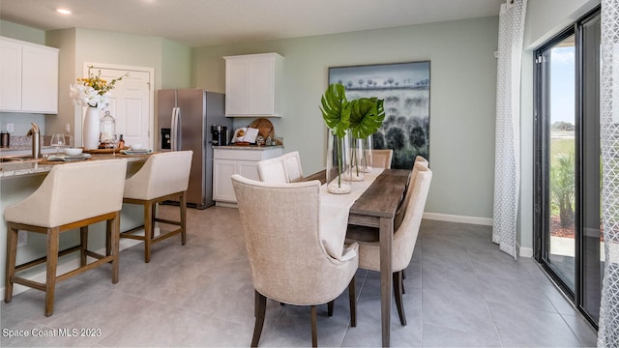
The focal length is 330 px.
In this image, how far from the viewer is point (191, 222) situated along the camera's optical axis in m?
4.23

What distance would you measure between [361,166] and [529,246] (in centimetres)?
184

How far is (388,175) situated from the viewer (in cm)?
288

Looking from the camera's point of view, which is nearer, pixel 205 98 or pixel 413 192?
pixel 413 192

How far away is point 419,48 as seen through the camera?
4.44 m

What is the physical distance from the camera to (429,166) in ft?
14.7

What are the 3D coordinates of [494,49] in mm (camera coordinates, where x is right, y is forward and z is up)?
(2329, 4098, 1563)

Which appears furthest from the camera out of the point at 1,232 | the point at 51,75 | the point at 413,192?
the point at 51,75

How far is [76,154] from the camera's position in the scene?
2.50 metres

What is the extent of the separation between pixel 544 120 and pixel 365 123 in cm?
184

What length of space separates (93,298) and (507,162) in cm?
370

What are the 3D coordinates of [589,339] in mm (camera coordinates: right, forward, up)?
(1577, 1836, -934)

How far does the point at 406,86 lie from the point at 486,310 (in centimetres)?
314

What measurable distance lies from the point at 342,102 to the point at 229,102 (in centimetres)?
375

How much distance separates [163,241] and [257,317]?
2.20 metres

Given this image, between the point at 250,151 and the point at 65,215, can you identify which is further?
the point at 250,151

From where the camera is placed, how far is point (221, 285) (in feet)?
8.15

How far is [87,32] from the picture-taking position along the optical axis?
4770mm

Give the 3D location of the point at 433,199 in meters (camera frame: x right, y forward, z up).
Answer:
(1.72, 4.51, -0.35)

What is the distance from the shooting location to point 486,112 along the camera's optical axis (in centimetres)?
420

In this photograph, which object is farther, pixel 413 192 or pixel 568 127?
pixel 568 127

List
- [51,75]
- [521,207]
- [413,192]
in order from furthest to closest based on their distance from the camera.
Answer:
[51,75], [521,207], [413,192]

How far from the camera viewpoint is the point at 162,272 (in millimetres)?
2717
